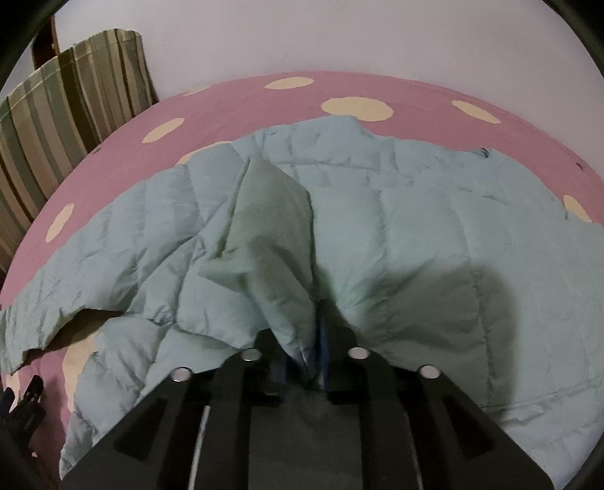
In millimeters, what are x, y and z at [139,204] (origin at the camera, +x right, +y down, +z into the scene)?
(-161, -48, 177)

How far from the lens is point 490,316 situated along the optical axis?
0.10 m

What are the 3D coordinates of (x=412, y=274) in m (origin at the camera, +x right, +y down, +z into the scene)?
(0.057, 0.011, 0.114)

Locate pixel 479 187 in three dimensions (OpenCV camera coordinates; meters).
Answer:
(0.153, -0.059, 0.153)

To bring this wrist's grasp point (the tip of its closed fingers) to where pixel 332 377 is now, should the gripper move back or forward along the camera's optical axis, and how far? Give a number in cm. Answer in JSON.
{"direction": "back", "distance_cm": 6.3}

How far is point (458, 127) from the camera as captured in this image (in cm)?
24.1

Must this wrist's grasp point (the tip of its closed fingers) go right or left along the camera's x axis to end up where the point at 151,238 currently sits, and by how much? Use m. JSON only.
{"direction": "left", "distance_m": 0.119}

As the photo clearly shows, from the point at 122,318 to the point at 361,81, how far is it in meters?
0.52

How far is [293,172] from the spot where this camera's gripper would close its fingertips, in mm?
112

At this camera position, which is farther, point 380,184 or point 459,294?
point 380,184

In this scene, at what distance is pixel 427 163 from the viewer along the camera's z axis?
175 millimetres

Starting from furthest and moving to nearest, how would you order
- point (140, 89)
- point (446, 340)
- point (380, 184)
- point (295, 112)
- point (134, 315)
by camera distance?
point (140, 89)
point (295, 112)
point (380, 184)
point (134, 315)
point (446, 340)

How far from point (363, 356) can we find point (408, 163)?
0.17 m

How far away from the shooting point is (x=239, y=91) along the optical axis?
15.92 inches

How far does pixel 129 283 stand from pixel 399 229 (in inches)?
7.28

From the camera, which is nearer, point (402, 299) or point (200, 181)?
point (402, 299)

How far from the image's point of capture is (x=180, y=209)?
16.1 centimetres

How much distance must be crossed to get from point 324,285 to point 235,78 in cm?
72.6

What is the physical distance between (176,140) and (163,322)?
0.32 meters

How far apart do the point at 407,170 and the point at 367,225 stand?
79mm

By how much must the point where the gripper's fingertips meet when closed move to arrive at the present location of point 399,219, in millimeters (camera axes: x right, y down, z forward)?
(58, -58, 6)

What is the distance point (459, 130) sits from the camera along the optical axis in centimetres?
23.4

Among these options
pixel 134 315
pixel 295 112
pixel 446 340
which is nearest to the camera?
pixel 446 340

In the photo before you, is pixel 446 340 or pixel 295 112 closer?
pixel 446 340

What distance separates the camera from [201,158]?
0.20 meters

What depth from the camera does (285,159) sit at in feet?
0.61

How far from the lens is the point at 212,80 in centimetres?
54.3
